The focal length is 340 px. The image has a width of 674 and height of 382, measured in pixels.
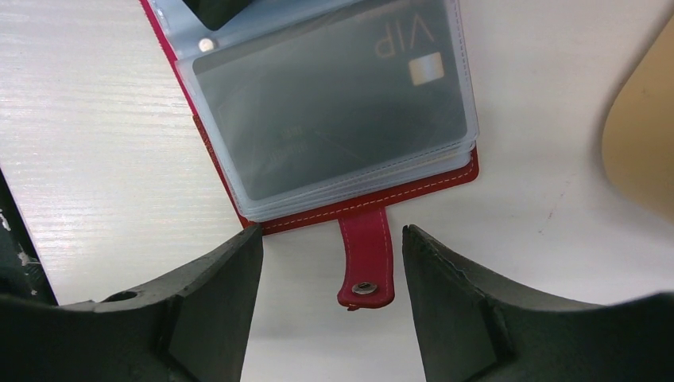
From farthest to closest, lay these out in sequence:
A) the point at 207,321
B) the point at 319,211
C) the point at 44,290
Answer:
the point at 44,290, the point at 319,211, the point at 207,321

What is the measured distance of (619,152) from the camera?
129 millimetres

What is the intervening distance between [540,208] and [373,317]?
3.77 inches

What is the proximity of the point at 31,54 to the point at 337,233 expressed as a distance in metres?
0.134

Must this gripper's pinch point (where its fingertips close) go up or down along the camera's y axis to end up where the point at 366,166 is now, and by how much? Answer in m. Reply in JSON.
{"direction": "up", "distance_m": 0.026}

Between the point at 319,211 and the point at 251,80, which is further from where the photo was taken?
the point at 319,211

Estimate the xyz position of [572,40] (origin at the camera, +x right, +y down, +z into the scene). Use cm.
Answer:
(8.8, -5.6, 12.6)

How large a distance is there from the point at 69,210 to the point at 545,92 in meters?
0.204

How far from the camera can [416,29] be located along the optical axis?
0.111 m

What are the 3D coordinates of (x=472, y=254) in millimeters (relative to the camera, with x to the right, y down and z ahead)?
(66, 30, 164)

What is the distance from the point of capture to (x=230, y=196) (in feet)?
0.473

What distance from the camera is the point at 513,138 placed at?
0.141 metres

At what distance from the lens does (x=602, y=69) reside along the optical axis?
0.130 metres

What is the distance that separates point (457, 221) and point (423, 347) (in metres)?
0.062

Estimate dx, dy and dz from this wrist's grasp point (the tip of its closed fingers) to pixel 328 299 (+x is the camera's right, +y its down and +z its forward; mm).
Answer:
(-2, 37, 22)

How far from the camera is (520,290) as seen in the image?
7.9 centimetres

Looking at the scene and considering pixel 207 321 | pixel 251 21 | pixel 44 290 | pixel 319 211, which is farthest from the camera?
pixel 44 290

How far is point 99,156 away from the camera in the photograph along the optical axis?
0.454 ft

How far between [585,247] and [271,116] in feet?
0.521

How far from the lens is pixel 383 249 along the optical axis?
0.146 metres

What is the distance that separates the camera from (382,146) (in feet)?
0.411

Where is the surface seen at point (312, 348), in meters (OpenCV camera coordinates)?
(-0.012, 0.085, 0.185)

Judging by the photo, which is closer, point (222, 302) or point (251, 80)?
point (222, 302)

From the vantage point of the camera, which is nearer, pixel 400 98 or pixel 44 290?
pixel 400 98

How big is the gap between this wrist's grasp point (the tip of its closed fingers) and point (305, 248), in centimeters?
1.8

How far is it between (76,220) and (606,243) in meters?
0.244

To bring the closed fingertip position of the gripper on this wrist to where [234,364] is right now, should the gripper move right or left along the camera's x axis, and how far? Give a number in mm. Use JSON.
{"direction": "left", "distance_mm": 30}
